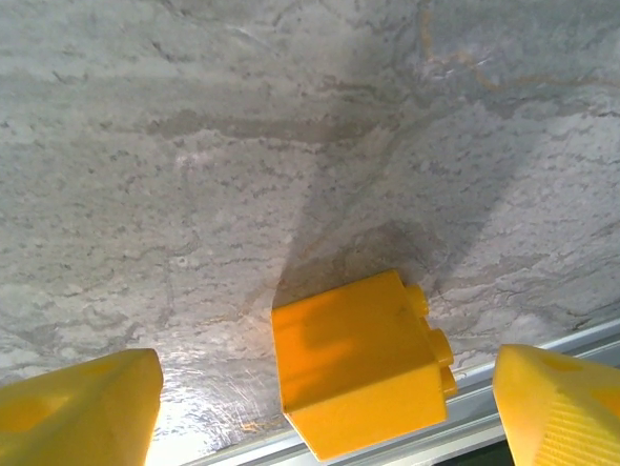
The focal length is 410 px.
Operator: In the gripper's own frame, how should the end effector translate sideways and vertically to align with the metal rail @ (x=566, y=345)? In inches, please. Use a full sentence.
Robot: Aligning the claw with the metal rail @ (x=566, y=345) in the end effector's frame takes 3.8 in right and 1.8 in down.
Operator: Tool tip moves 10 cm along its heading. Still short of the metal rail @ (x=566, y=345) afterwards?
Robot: No
